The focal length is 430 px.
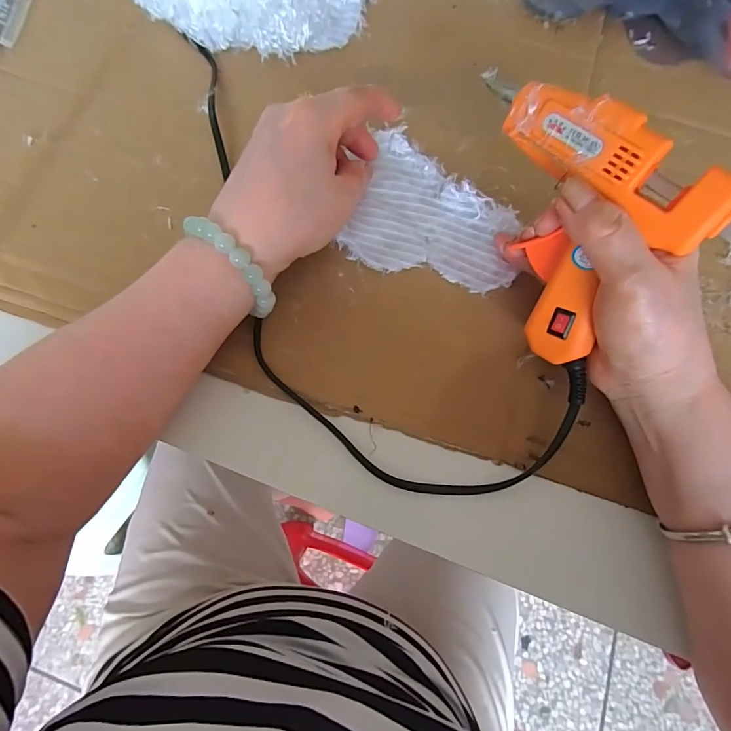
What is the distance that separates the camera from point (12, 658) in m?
0.168

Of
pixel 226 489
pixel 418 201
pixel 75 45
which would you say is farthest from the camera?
pixel 226 489

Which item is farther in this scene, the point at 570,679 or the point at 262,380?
the point at 570,679

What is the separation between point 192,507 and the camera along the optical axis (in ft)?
1.444

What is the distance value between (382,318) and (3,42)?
1.179ft

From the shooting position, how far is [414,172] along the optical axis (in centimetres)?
29.5

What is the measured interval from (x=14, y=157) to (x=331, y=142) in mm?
236

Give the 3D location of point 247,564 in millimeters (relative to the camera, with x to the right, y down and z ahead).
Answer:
(-120, 204, 440)

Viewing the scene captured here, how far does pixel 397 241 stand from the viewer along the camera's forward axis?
11.08 inches

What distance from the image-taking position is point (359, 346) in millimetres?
265

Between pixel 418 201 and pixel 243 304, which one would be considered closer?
pixel 243 304

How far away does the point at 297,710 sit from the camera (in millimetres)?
171

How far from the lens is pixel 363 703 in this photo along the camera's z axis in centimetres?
18.9

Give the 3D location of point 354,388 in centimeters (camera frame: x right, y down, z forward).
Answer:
(-0.6, 1.4, 25.8)

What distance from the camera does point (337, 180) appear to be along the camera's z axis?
0.234 meters

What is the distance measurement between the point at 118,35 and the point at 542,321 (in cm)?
38.1

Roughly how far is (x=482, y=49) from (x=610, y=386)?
11.54 inches

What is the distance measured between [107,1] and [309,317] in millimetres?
319

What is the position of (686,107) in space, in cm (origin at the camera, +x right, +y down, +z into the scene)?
(25.1, -20.2, 33.6)

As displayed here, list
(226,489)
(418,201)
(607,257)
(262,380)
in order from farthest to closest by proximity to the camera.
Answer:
(226,489) → (418,201) → (262,380) → (607,257)

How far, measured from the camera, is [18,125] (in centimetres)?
30.2

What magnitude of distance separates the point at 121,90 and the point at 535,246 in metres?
0.315

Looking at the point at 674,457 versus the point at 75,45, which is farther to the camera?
the point at 75,45
